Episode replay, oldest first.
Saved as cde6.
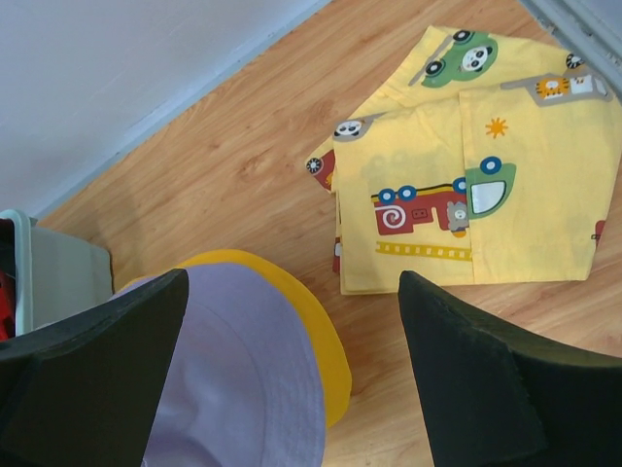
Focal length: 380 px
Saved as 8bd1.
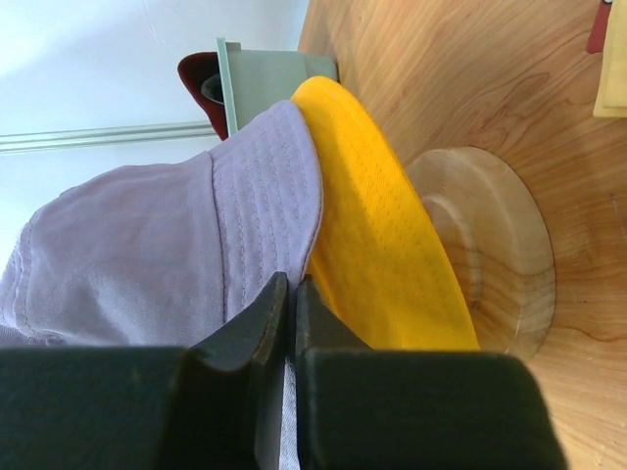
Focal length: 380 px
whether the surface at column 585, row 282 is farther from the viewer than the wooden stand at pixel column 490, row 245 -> No.
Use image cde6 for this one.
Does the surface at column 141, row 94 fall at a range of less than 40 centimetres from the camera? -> No.
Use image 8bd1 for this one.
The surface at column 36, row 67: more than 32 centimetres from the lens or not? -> Yes.
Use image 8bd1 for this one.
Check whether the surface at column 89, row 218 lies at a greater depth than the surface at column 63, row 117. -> No.
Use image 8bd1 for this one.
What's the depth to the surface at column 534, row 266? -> The estimated depth of the surface at column 534, row 266 from the camera is 19.5 centimetres.
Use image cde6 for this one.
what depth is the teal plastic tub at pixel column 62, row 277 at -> The distance from the camera to the teal plastic tub at pixel column 62, row 277 comes out to 46.5 centimetres.
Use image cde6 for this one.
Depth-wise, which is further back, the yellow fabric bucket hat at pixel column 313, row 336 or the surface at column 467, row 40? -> Between the yellow fabric bucket hat at pixel column 313, row 336 and the surface at column 467, row 40, the object deeper in the scene is the surface at column 467, row 40.
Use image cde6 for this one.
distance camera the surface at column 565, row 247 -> The camera is separated from the surface at column 565, row 247 by 33.7 centimetres.
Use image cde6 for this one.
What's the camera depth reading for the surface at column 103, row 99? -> From the lens, the surface at column 103, row 99 is about 54.0 centimetres away.
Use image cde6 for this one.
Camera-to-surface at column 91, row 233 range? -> The surface at column 91, row 233 is at a depth of 59.5 centimetres.
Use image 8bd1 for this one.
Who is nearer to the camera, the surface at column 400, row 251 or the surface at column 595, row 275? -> Comparing the surface at column 400, row 251 and the surface at column 595, row 275, the smaller distance from the camera belongs to the surface at column 400, row 251.
